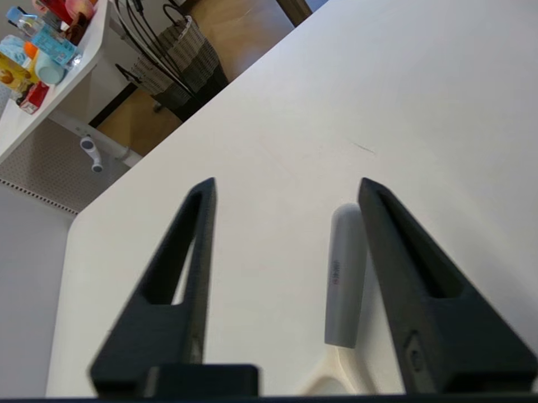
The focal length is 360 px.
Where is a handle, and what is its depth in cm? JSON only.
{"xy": [346, 275], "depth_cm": 21.8}
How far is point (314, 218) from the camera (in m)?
0.293
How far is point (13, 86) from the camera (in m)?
1.188
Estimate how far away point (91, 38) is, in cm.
109.5
